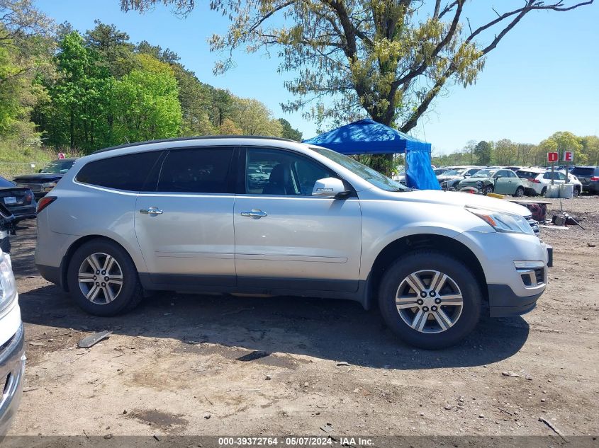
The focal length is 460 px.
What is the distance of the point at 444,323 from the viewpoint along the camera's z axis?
13.2 ft

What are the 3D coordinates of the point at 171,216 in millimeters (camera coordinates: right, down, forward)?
(-1296, -79, 4656)

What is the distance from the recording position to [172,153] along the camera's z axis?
4.95 meters

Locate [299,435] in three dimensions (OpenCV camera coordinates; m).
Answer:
(0.00, 1.31, 2.82)

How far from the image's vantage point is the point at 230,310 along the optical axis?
5184 mm

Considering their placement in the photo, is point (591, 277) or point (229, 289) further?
point (591, 277)

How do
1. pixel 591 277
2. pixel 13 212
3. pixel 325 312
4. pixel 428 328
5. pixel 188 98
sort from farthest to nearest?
pixel 188 98 → pixel 13 212 → pixel 591 277 → pixel 325 312 → pixel 428 328

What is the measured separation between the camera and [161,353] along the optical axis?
13.4 feet

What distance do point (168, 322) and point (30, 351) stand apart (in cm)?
126

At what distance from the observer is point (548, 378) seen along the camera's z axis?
11.8ft

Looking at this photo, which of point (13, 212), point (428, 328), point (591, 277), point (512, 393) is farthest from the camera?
point (13, 212)

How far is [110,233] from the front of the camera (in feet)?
15.7

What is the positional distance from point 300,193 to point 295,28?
9.54m

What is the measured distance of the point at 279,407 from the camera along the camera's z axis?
3168 mm

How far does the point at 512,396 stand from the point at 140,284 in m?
3.67

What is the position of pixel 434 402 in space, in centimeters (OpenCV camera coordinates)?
(95, 126, 322)

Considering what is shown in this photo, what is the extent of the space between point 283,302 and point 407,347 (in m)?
1.70

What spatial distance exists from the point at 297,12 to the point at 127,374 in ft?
36.7

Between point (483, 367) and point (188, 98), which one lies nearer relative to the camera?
point (483, 367)

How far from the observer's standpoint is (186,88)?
7581cm

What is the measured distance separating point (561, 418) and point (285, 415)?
181 cm

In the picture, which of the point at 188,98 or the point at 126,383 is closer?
the point at 126,383

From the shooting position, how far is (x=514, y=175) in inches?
992
